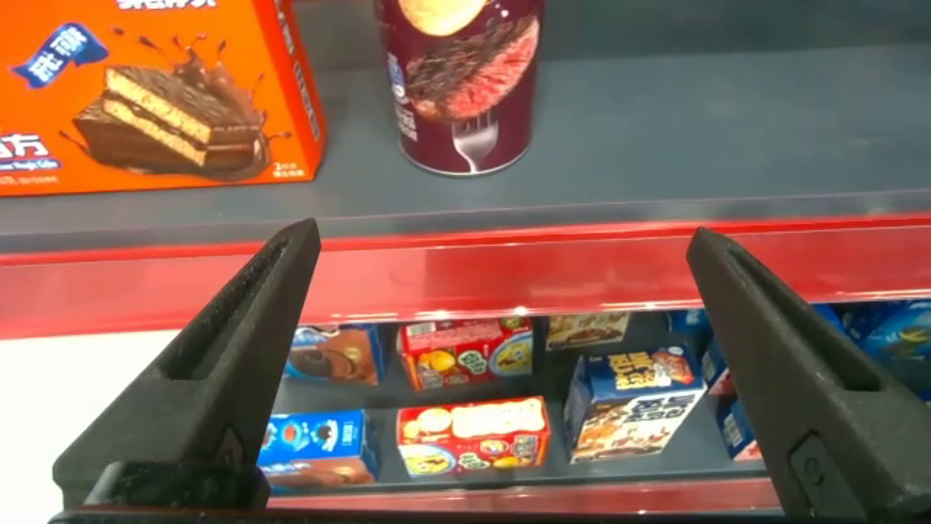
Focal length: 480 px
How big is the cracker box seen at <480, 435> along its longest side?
I'd put the cracker box seen at <480, 435> at 5.8 inches.
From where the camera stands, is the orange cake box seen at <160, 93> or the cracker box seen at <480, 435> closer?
The closer one is the orange cake box.
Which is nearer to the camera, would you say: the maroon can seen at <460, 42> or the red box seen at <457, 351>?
The closer one is the maroon can.
